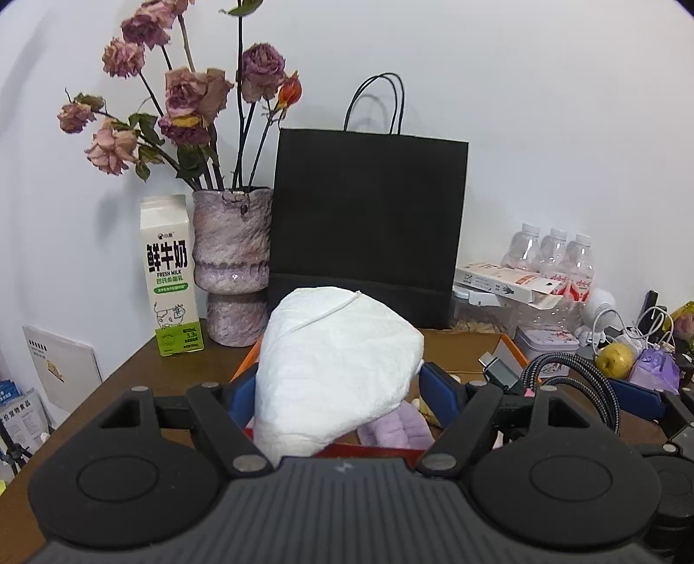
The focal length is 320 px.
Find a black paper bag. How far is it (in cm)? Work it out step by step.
Location: (367, 210)
Opposite edges: (272, 216), (459, 236)
Size in pixels = √((459 − 272)² + (236 − 216)²) = 188 px
Actual size ≈ 24.8 cm
Depth = focal length × actual size ÷ size in pixels = 320 × 24.8 ÷ 188 = 42.2 cm
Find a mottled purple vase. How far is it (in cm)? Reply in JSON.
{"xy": [232, 241], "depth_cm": 41.9}
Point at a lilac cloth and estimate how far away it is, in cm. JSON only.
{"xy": [403, 427], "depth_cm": 27.9}
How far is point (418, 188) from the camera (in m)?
0.391
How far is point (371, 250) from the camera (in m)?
0.424
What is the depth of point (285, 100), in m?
0.270
